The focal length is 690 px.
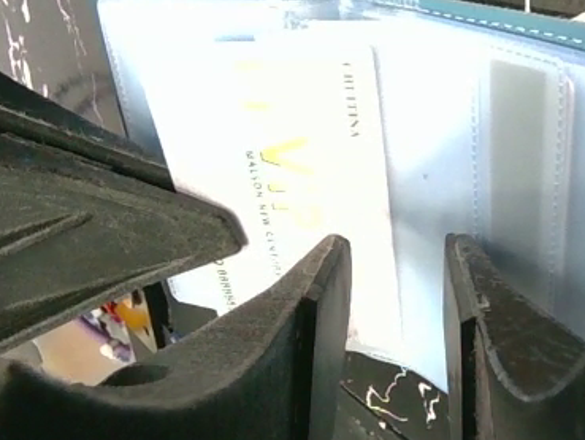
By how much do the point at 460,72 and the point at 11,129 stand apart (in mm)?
108

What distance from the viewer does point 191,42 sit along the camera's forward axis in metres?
0.169

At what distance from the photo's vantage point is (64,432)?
4.3cm

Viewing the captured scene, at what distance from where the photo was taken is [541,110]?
0.383ft

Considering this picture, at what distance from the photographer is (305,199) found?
0.554 ft

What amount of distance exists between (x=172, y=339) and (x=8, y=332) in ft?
0.611

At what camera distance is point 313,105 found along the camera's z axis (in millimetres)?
153

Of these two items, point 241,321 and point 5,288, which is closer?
point 241,321

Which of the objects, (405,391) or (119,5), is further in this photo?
(405,391)

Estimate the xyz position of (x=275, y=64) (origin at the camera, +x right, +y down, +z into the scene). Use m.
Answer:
(-0.003, -0.035, 0.154)

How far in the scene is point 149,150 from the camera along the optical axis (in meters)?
0.203

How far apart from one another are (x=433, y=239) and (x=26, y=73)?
31.7 cm

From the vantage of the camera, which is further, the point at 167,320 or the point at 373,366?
the point at 167,320

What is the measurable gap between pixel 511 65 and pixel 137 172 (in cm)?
10.0

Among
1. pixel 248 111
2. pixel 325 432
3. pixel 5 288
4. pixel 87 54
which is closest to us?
pixel 325 432

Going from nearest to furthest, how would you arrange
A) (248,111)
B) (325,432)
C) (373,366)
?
(325,432)
(248,111)
(373,366)

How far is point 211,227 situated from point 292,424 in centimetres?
9.3

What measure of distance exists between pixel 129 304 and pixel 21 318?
20.6 cm

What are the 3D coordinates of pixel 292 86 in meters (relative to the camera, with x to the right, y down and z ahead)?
(0.000, -0.030, 0.155)

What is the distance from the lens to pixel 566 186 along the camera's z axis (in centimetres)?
11.9

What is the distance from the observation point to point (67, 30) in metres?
0.323

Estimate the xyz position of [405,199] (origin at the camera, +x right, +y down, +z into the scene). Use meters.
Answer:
(0.025, -0.005, 0.151)

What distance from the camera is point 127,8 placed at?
0.177 metres
